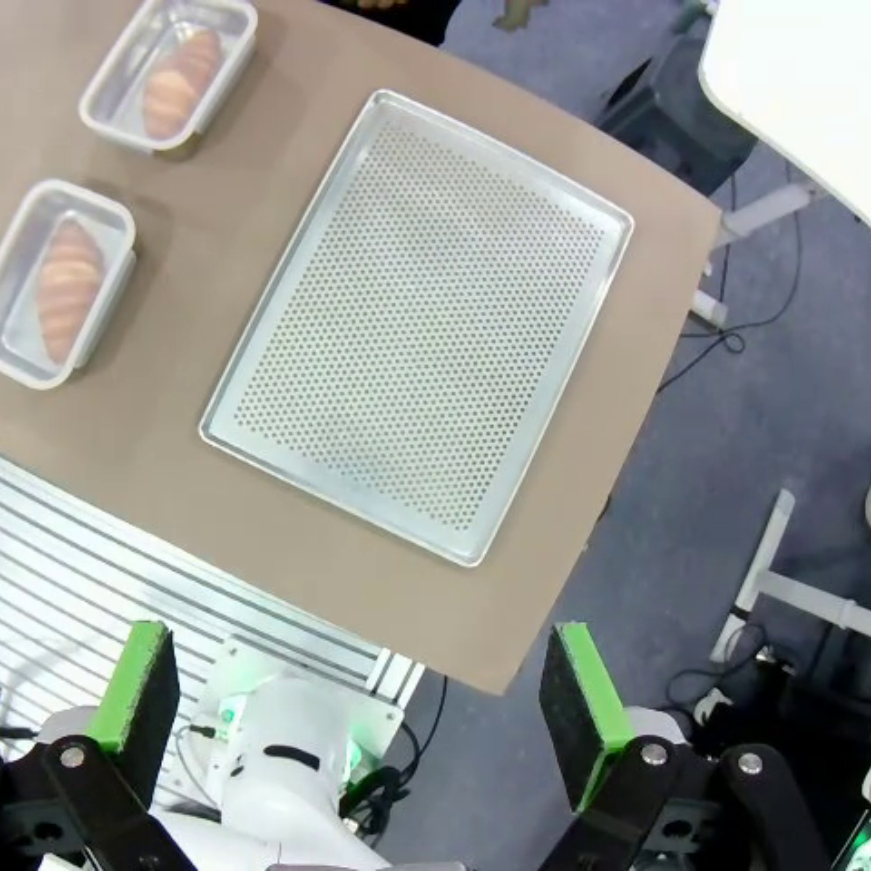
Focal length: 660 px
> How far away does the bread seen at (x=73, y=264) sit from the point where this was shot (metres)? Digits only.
0.597
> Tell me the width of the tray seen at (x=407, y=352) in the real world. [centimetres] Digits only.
30.7
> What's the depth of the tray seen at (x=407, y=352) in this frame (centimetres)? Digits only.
63.7
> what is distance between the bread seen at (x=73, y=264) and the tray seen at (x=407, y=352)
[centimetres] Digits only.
34.7
